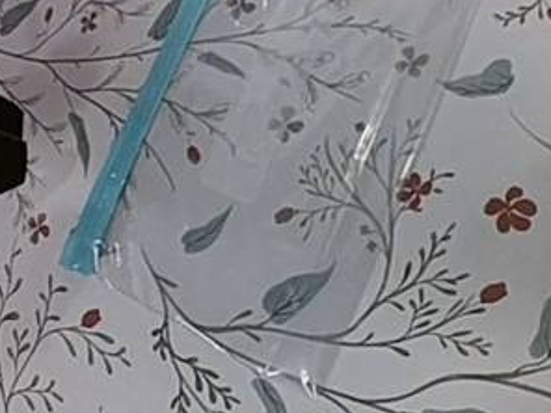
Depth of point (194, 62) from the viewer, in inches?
10.7 inches

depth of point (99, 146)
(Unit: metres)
0.285 metres

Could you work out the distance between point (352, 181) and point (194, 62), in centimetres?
9.2 centimetres

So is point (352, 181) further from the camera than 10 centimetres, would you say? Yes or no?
yes

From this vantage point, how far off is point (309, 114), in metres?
0.245 metres

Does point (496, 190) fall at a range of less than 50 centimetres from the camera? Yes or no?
yes

